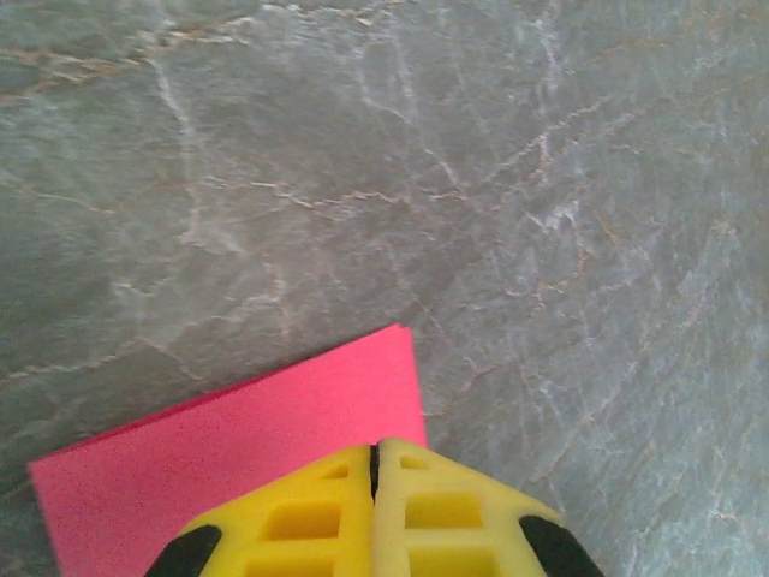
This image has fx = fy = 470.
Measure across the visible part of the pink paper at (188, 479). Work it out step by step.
Real span ≈ 9.5 cm
Edge pixels: (49, 532), (417, 393)
Apparent span = √((417 - 49)² + (532 - 393)²) = 393 px
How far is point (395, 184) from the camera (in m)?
0.14
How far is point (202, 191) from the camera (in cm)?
10.8
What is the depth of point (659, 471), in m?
0.25
